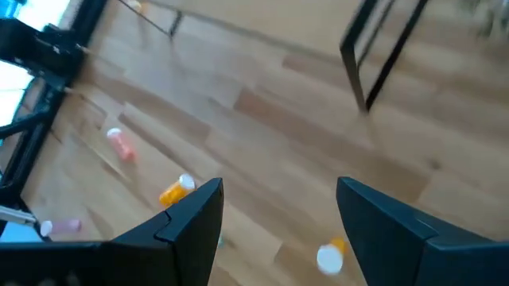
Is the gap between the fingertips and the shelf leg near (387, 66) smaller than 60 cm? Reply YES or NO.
YES
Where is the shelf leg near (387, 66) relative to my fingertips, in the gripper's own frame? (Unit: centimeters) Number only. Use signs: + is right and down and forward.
15.6, -3.2, 25.6
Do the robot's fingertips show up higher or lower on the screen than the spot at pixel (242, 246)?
higher
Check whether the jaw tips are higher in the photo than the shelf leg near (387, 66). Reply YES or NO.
NO
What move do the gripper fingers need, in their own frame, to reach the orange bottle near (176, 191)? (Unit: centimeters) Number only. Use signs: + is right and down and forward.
-14.8, 16.8, 27.8
